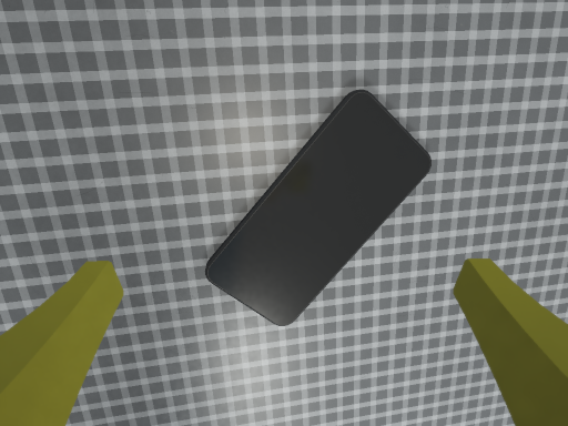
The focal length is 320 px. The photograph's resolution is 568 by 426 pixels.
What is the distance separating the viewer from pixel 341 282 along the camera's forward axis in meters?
0.23

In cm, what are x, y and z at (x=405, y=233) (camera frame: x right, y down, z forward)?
(8.5, 1.4, 22.7)

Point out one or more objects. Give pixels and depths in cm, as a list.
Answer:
- phone (320, 210): 20.3 cm

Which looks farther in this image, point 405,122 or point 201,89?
point 405,122

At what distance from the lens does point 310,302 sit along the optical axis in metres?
0.22

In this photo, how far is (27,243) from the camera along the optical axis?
0.19 meters

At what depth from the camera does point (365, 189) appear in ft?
0.67

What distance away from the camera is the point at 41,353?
6.8 cm

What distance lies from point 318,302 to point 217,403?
0.357 feet

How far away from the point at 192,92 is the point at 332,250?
12.7cm

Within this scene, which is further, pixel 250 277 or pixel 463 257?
pixel 463 257

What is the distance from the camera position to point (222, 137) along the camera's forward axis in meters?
0.19

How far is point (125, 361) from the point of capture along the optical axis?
8.71 inches

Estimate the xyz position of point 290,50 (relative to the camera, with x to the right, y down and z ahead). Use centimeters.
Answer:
(0.3, -9.2, 18.3)

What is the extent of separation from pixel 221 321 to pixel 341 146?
14.1 cm

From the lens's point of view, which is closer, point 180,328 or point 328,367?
point 180,328

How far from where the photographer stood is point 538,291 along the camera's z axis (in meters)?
0.26

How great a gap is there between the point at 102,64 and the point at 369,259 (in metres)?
0.20
